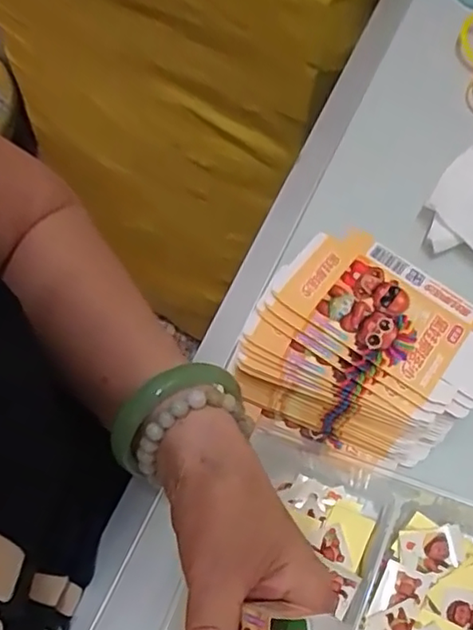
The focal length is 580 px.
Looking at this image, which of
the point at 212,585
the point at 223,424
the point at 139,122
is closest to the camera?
the point at 212,585

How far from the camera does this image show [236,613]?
0.23m

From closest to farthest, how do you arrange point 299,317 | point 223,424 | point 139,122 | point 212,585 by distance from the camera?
point 212,585 < point 223,424 < point 299,317 < point 139,122

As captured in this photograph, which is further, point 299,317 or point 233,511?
point 299,317

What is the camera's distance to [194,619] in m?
0.23

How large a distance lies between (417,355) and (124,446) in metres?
0.18

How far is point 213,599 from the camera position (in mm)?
226

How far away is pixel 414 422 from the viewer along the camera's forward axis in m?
0.34

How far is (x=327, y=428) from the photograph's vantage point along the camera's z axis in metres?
0.38

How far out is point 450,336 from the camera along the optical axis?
363 mm

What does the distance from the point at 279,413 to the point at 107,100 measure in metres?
0.59

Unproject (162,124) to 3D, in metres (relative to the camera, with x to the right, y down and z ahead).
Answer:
(-0.074, -0.213, 0.826)

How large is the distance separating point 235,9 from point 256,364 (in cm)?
38.1

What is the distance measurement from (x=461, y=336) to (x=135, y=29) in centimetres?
53.0

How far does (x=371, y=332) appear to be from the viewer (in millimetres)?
364

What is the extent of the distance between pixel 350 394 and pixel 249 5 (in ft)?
1.30

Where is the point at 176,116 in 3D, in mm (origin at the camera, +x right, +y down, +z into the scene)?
(-55, -215, 800)

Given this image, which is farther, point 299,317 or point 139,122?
point 139,122

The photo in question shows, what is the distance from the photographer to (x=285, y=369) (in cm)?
36.8

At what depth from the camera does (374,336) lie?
36.3 centimetres

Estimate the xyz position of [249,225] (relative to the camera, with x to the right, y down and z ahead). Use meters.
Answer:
(0.028, -0.108, 0.852)

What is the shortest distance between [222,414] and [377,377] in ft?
0.35
